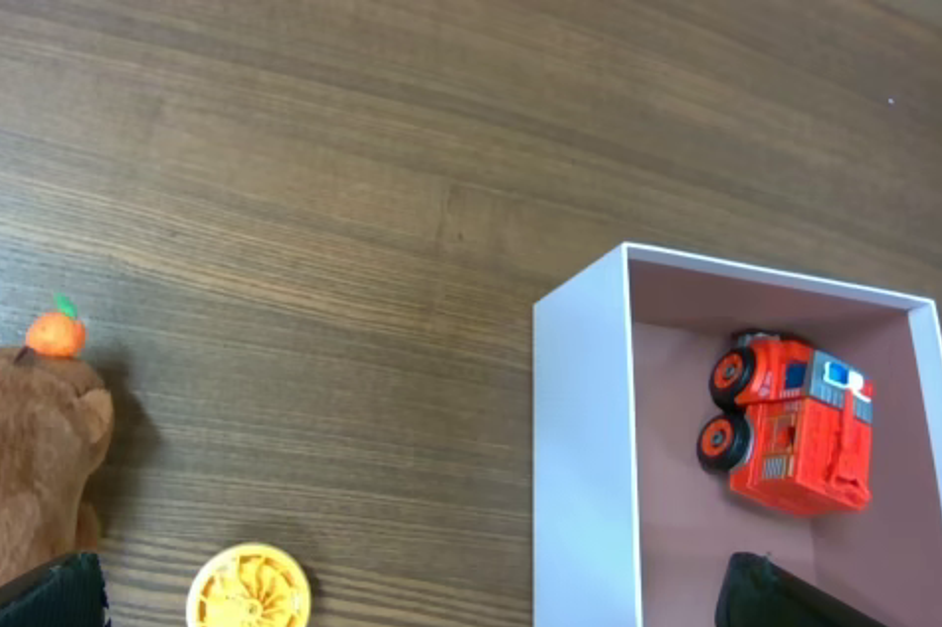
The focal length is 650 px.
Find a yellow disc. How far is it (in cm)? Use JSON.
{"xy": [248, 604], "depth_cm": 27.0}
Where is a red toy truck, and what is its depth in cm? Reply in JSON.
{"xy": [790, 436], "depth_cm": 33.8}
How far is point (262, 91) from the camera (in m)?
0.359
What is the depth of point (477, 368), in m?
0.353
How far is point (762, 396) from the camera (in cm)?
35.3
